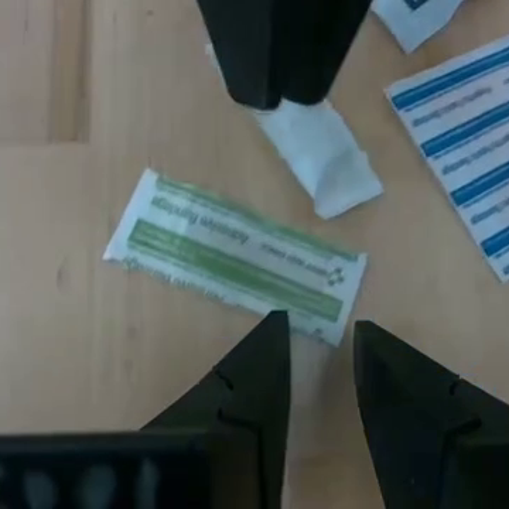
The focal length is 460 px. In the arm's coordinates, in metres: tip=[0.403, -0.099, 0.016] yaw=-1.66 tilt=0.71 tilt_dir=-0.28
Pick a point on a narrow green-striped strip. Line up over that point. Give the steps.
Narrow green-striped strip: pixel (180, 248)
Going straight down, the gripper lands at: (323, 339)
Offset right in the image ~ -0.035 m
Offset up in the image ~ 0.021 m
Image right, in the arm's axes = (cos(yaw), sin(yaw)) = (cos(-1.66), sin(-1.66)) = (-0.089, -0.996)
Image up, in the arm's axes = (-sin(yaw), cos(yaw)) = (0.996, -0.089)
Move = offset right * image right + offset up * image up = -0.035 * (-0.089, -0.996) + 0.021 * (0.996, -0.089) = (0.024, 0.033) m
Target = tip + move = (0.403, -0.099) + (0.024, 0.033) = (0.427, -0.066) m
Length of the move = sqrt(0.024**2 + 0.033**2) = 0.041 m
Lined up to begin with (within 0.02 m)? 0.041 >= 0.02, so no
